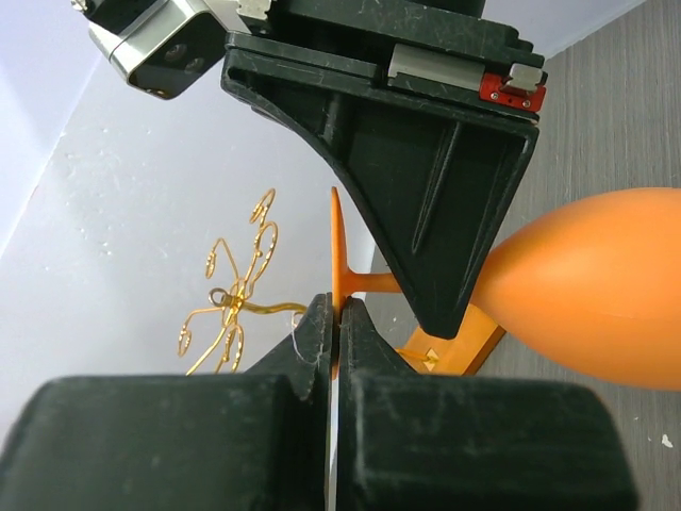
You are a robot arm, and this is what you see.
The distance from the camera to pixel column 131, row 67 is 0.15 m.
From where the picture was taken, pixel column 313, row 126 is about 0.13 m away.
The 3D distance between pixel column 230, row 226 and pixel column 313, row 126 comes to 0.64 m.
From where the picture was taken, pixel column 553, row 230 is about 0.15 m away.
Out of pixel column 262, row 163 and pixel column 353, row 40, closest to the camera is pixel column 353, row 40.
